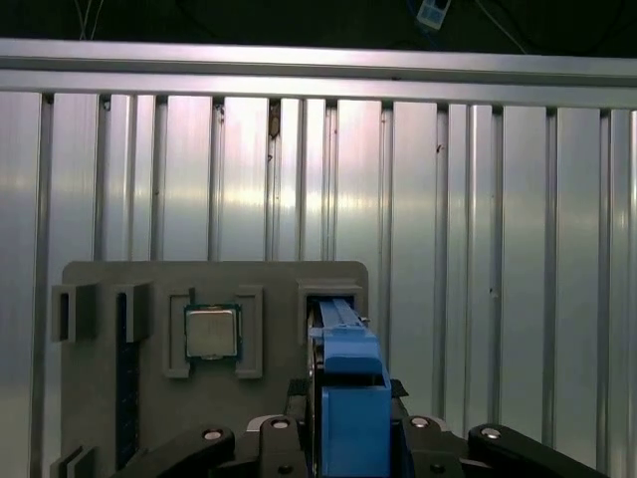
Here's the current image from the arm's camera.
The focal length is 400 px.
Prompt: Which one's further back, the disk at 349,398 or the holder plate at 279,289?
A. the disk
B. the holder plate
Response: B.

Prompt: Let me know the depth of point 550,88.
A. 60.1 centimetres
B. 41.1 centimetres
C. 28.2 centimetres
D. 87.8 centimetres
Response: C.

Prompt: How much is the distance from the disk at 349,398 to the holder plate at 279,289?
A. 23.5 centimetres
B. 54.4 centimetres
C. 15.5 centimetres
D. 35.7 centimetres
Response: C.

